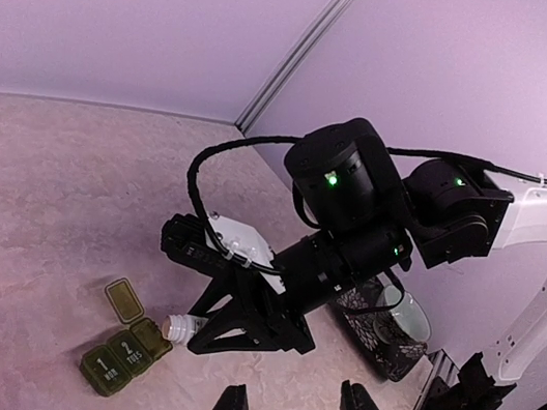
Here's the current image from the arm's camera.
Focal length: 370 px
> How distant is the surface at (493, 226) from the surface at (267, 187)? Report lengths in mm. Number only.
541
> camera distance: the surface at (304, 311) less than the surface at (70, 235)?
yes
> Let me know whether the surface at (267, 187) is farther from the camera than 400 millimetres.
yes
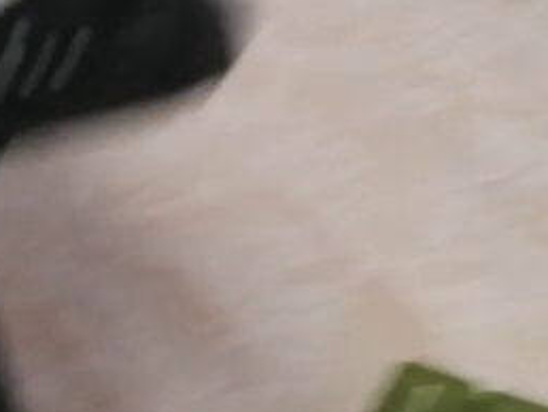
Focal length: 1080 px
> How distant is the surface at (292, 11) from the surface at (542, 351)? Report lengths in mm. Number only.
271
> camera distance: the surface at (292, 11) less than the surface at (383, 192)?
no
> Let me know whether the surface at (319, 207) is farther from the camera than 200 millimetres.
yes
